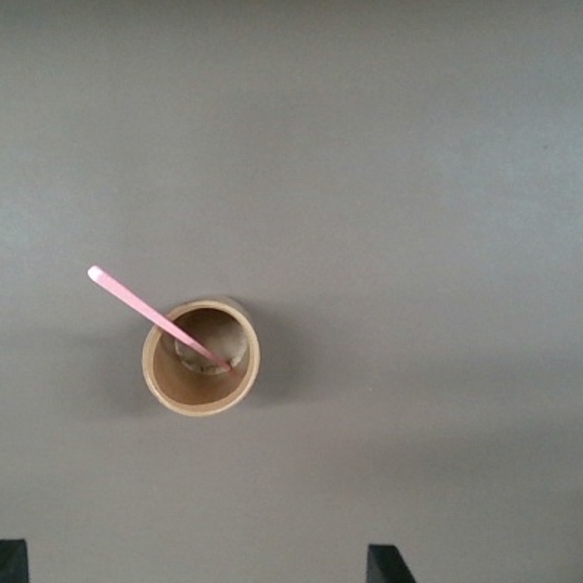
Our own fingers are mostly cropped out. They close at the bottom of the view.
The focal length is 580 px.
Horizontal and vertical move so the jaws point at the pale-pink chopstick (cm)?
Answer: 4.4 to the left and 5.5 up
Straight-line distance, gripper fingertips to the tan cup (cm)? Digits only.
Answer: 30.8
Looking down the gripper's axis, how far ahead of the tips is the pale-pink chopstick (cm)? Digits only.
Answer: 22.0
